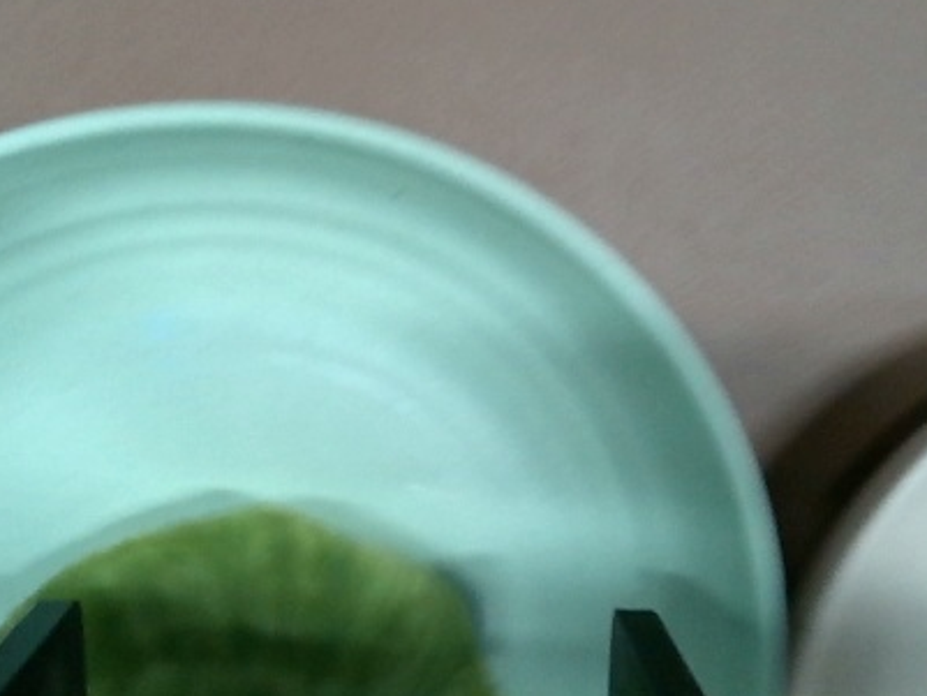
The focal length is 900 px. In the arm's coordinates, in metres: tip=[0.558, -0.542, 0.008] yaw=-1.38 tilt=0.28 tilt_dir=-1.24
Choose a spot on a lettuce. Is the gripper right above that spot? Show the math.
Lettuce: pixel (262, 683)
Where the gripper would land: (348, 651)
Offset right in the picture: about -0.016 m
Offset up in the picture: about -0.004 m
Picture right, in the arm's axes = (cos(yaw), sin(yaw)) = (cos(-1.38), sin(-1.38)) = (0.190, -0.982)
Picture up, in the arm's axes = (-sin(yaw), cos(yaw)) = (0.982, 0.190)
Move = offset right * picture right + offset up * picture up = -0.016 * (0.190, -0.982) + (-0.004) * (0.982, 0.190) = (-0.007, 0.015) m
New position = tip + move = (0.558, -0.542) + (-0.007, 0.015) = (0.551, -0.527) m
Length of the move = sqrt((-0.007)^2 + 0.015^2) = 0.017 m
Lined up (within 0.02 m)? 0.017 < 0.02, so yes
